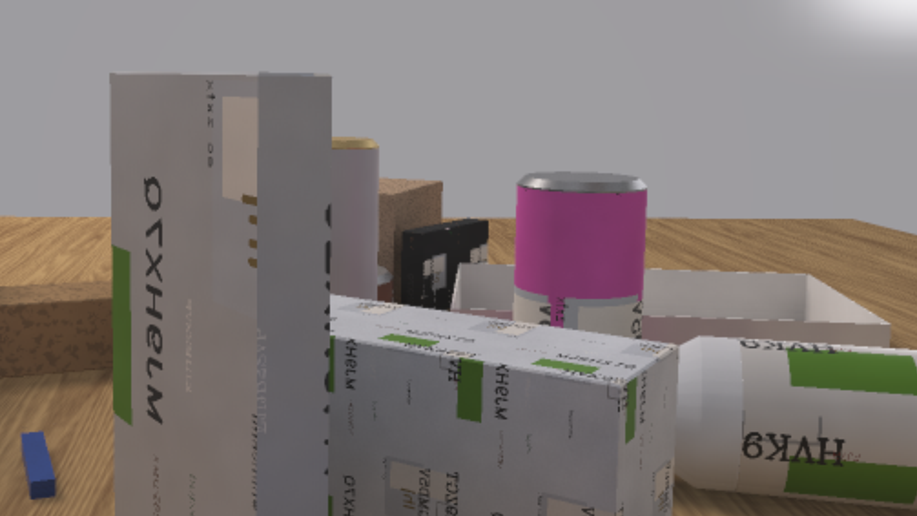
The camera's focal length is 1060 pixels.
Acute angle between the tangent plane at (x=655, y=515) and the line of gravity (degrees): 0°
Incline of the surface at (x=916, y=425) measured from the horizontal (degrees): 71°
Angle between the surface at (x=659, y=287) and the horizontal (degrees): 90°
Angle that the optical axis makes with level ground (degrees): 10°
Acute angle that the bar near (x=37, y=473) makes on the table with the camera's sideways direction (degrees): 64°
